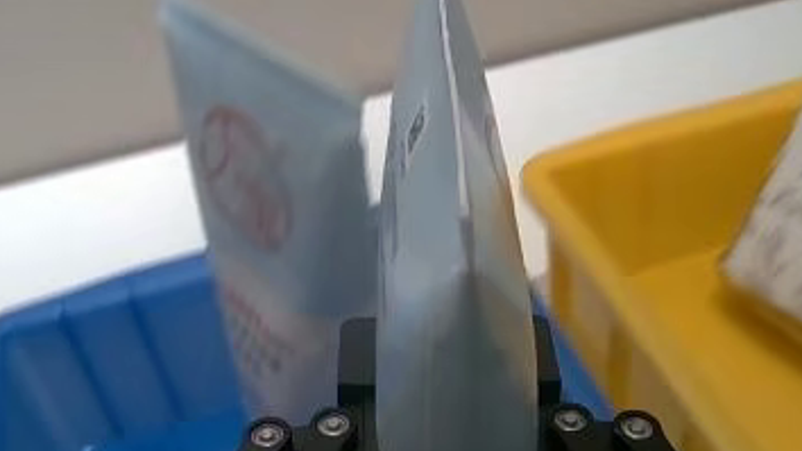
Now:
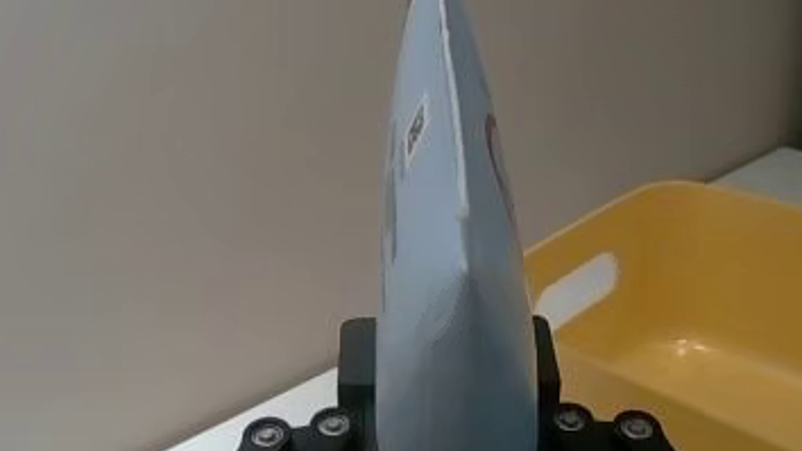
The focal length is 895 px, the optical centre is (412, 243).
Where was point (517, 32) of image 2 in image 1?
out of view
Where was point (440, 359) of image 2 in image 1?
moved
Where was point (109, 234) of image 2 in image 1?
out of view
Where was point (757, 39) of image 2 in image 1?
out of view
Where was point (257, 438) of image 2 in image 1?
on the gripper
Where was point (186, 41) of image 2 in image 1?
out of view
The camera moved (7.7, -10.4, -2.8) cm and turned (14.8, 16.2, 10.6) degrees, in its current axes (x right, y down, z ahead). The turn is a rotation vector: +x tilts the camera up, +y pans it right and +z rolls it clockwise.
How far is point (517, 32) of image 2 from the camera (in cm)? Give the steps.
Same point in image 1: out of view, so can't triangulate
Estimated depth ≈ 68.4 cm
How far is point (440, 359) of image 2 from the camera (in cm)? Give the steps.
Same point in image 1: it moved, so can't triangulate
Estimated depth ≈ 12.0 cm
